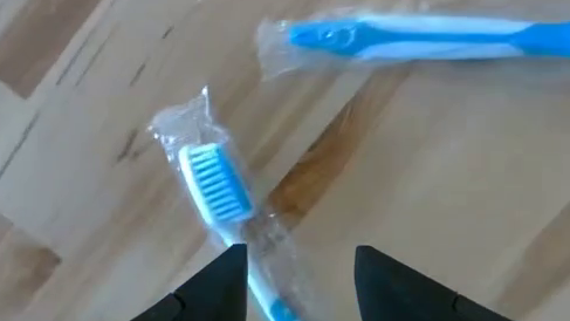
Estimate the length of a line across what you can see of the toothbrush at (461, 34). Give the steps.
Actual span ≈ 1.4 cm
Edge pixels: (461, 16), (461, 59)
Span in the image = 59 − 16 = 43 px
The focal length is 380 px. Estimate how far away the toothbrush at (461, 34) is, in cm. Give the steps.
Distance from the camera = focal length × actual span ÷ span in the image = 380 × 1.4 ÷ 43 = 12.4 cm
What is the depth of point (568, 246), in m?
0.153
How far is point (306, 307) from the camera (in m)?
0.151
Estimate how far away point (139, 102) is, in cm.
13.3
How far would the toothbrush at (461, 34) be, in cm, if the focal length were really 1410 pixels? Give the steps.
Distance from the camera = focal length × actual span ÷ span in the image = 1410 × 1.4 ÷ 43 = 45.9 cm
